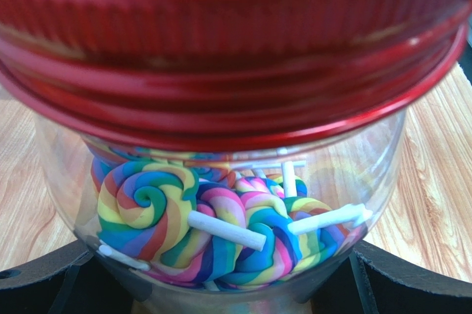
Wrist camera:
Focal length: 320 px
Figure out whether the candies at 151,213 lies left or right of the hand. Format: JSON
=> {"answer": "left"}
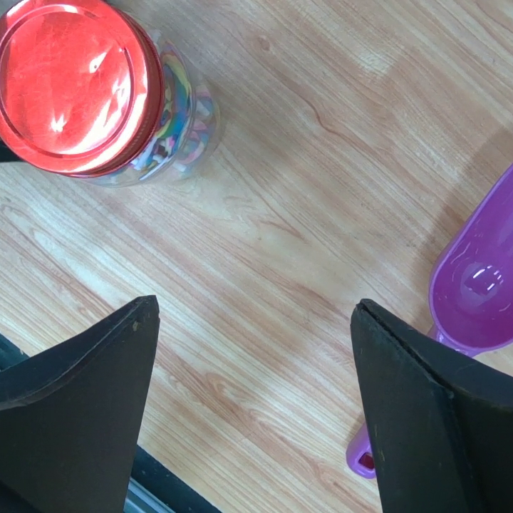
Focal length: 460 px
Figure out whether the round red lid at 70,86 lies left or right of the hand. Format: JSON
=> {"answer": "left"}
